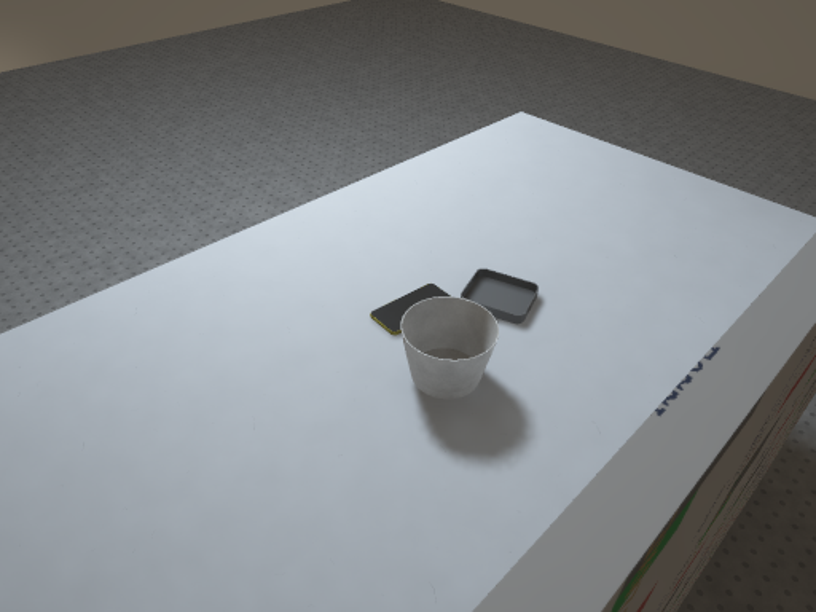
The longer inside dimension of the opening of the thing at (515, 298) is 12.1 cm.
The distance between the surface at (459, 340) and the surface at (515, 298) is 18.9 cm.
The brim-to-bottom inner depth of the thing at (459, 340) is 9.6 cm.
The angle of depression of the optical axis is 39 degrees.
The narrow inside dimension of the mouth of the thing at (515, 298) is 10.6 cm.
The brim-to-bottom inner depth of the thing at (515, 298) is 1.8 cm.
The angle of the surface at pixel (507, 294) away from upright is 90 degrees.
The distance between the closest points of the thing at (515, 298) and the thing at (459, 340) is 11.2 cm.
